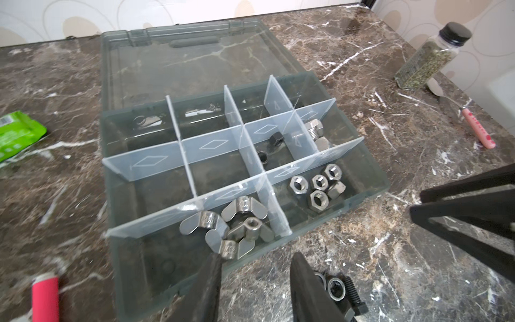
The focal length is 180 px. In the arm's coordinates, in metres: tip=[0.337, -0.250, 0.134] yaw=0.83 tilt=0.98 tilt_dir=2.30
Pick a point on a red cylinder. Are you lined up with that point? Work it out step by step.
Red cylinder: at (44, 295)
Spot straight below the gripper: (241, 266)
Gap right in the picture ≈ -0.171 m
Gap up in the picture ≈ -0.020 m
Picture right, in the arm's axes = (cos(yaw), sin(yaw)) = (cos(0.83), sin(0.83)) = (0.675, 0.738)
Picture up, in the arm's axes = (-sin(yaw), cos(yaw)) = (-0.738, 0.675)
Move = gap right × picture right + gap up × picture up = -0.171 × (0.675, 0.738) + (-0.020) × (-0.738, 0.675) = (-0.101, -0.140) m
Goal = tip + move = (0.337, -0.250) + (-0.101, -0.140) = (0.236, -0.390) m
Distance to move = √((-0.101)² + (-0.140)²) = 0.173 m
Lined up (within 0.02 m)? 0.173 ≥ 0.02, so no
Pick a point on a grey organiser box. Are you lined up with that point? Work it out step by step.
Grey organiser box: at (320, 220)
Spot straight below the gripper: (241, 266)
Gap right in the picture ≈ 0.082 m
Gap up in the picture ≈ 0.038 m
Picture right, in the arm's axes = (cos(yaw), sin(yaw)) = (cos(0.83), sin(0.83)) = (0.675, 0.738)
Picture up, in the arm's axes = (-sin(yaw), cos(yaw)) = (-0.738, 0.675)
Move = gap right × picture right + gap up × picture up = 0.082 × (0.675, 0.738) + 0.038 × (-0.738, 0.675) = (0.027, 0.086) m
Goal = tip + move = (0.337, -0.250) + (0.027, 0.086) = (0.364, -0.164) m
Distance to move = √(0.027² + 0.086²) = 0.090 m
Lined up (within 0.02 m)? 0.090 ≥ 0.02, so no
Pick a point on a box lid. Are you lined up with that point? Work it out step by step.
Box lid: at (195, 61)
Spot straight below the gripper: (241, 266)
Gap right in the picture ≈ -0.090 m
Gap up in the picture ≈ 0.308 m
Picture right, in the arm's axes = (cos(yaw), sin(yaw)) = (cos(0.83), sin(0.83)) = (0.675, 0.738)
Picture up, in the arm's axes = (-sin(yaw), cos(yaw)) = (-0.738, 0.675)
Move = gap right × picture right + gap up × picture up = -0.090 × (0.675, 0.738) + 0.308 × (-0.738, 0.675) = (-0.288, 0.141) m
Goal = tip + move = (0.337, -0.250) + (-0.288, 0.141) = (0.049, -0.109) m
Distance to move = √((-0.288)² + 0.141²) = 0.321 m
Lined up (within 0.02 m)? 0.321 ≥ 0.02, so no
